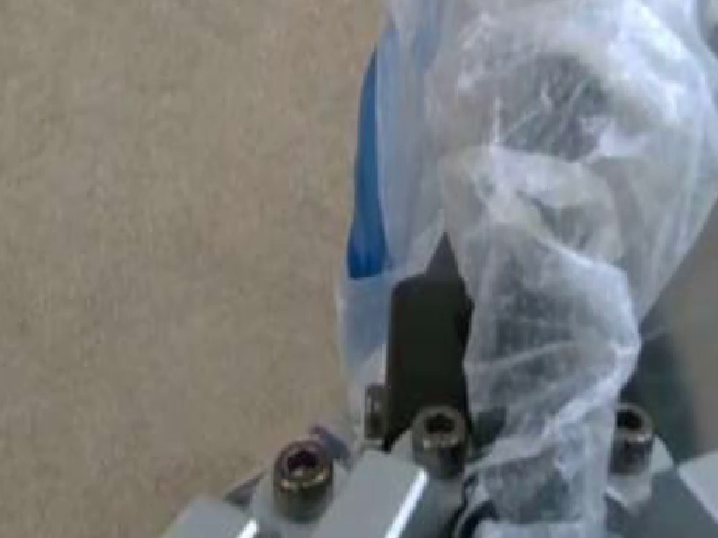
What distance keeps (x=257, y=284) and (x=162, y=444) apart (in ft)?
0.302

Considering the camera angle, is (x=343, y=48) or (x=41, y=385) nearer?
(x=41, y=385)

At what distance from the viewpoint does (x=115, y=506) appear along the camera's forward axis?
0.398 metres

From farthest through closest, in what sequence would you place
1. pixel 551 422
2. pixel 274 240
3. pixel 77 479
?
pixel 274 240
pixel 77 479
pixel 551 422

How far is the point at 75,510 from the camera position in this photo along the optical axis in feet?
1.291

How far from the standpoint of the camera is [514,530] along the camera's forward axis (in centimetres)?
9.4

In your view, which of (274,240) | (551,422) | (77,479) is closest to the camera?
(551,422)

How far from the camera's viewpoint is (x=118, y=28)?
471mm

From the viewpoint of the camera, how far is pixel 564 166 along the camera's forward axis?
4.13 inches

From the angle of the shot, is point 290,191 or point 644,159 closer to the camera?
point 644,159

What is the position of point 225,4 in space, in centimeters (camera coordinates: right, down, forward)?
(-9.3, -14.0, 49.3)

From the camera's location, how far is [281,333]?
0.440 meters

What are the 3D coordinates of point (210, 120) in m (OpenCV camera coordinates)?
(-0.097, -0.074, 0.466)

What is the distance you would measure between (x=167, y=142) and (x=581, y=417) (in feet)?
1.306

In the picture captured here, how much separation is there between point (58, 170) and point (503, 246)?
15.55 inches

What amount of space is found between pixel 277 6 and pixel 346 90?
6.9 centimetres

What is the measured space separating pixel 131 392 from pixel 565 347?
1.166 ft

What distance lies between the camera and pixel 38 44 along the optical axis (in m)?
0.457

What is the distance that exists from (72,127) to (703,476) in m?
0.434

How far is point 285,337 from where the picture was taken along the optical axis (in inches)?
17.32

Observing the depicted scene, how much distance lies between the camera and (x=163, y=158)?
1.485 ft

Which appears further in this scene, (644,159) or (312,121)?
(312,121)

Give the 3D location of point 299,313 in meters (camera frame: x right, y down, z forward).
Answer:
(-0.036, 0.022, 0.445)
